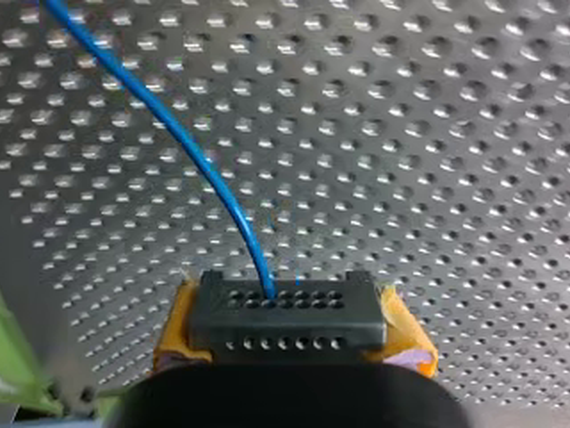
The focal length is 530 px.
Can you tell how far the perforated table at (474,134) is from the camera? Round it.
Depth: 0.25 metres.

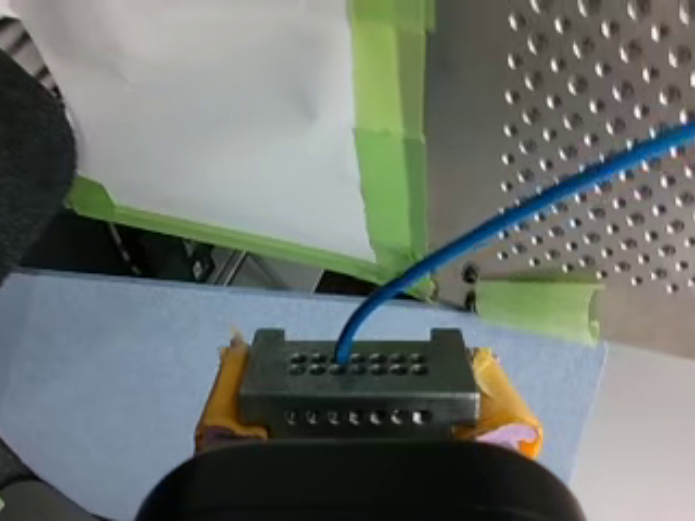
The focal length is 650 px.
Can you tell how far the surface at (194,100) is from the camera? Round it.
Depth: 0.43 metres.

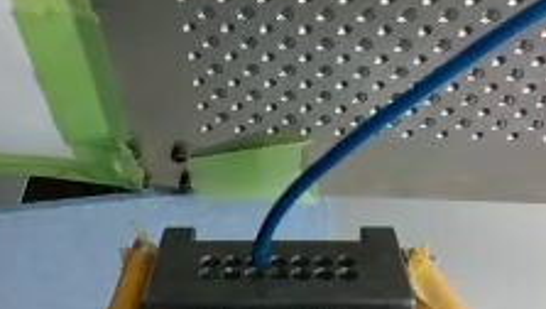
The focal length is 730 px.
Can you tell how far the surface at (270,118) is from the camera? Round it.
Depth: 0.43 metres.

